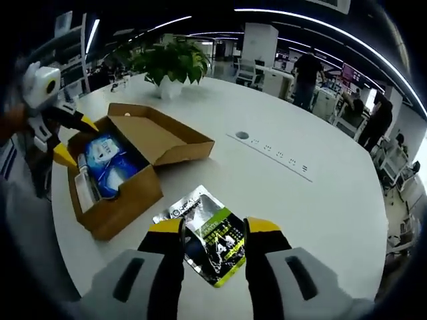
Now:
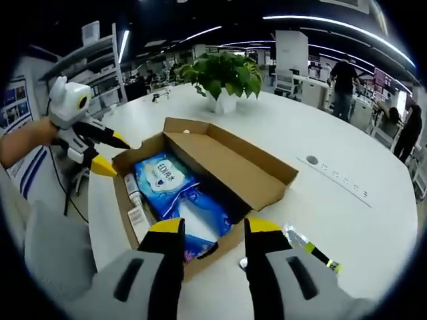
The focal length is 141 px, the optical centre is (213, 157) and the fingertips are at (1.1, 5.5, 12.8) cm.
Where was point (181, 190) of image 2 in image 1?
[112, 158]
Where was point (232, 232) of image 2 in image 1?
[133, 181]
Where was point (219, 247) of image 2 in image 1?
[122, 194]
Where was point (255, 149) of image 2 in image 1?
[177, 123]
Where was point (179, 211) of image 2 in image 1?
[109, 174]
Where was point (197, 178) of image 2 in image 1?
[125, 148]
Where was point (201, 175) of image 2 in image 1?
[127, 145]
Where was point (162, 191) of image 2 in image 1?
[101, 162]
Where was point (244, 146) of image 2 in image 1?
[168, 121]
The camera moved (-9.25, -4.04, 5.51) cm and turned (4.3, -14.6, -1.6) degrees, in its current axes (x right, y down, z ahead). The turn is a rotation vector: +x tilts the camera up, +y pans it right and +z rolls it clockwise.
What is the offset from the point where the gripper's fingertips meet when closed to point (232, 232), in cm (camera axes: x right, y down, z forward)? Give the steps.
Same point in image 1: (133, 181)
Lens distortion: too large to triangulate
Depth ~ 14.2 cm
Right of the camera ~ 2.1 cm
Down from the camera ~ 8.5 cm
Offset = (right, down, depth) - fingertips = (2.1, 8.5, 14.2) - (1.1, 5.5, 12.8) = (1.0, 3.0, 1.4) cm
Between the fingers? no
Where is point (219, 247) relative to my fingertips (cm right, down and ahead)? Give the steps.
Same point in image 1: (122, 194)
Lens distortion: too large to triangulate
Depth ~ 13.7 cm
Right of the camera ~ 0.6 cm
Down from the camera ~ 10.3 cm
Offset = (right, down, depth) - fingertips = (0.6, 10.3, 13.7) - (1.1, 5.5, 12.8) = (-0.5, 4.8, 0.9) cm
Between the fingers? no
